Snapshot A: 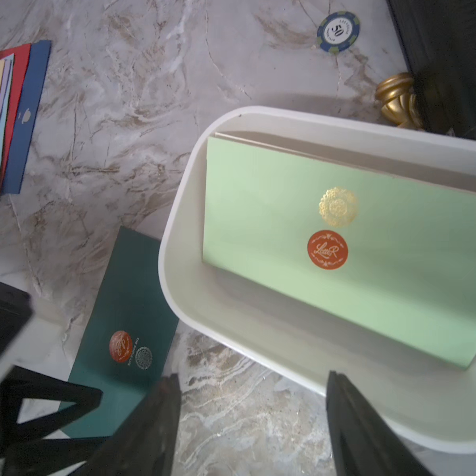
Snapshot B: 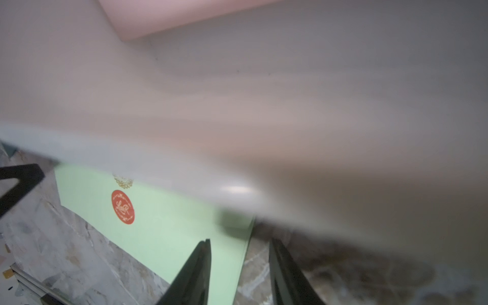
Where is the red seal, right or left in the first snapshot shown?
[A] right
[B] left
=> [A] right
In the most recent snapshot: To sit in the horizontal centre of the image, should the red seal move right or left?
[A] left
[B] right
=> [B] right
